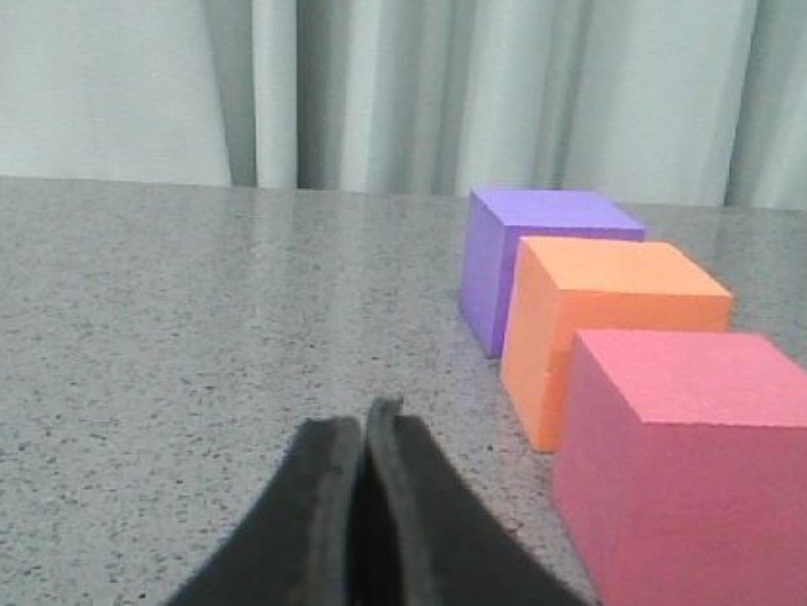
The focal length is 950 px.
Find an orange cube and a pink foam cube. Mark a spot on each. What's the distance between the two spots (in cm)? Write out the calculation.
Orange cube: pixel (575, 284), depth ≈ 31.7 cm
Pink foam cube: pixel (709, 476), depth ≈ 24.1 cm
Gap in the image plane ≈ 4.9 cm
Depth gap = 31.7 - 24.1 = 7.6 cm
Distance = sqrt(gap in the image plane^2 + depth gap^2) = sqrt(4.9^2 + 7.6^2) = 9.0 cm
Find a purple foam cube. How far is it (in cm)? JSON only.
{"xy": [505, 216], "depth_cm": 40.1}
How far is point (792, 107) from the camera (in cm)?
67.4
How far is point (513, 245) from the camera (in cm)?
39.2
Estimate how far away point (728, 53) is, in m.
0.652
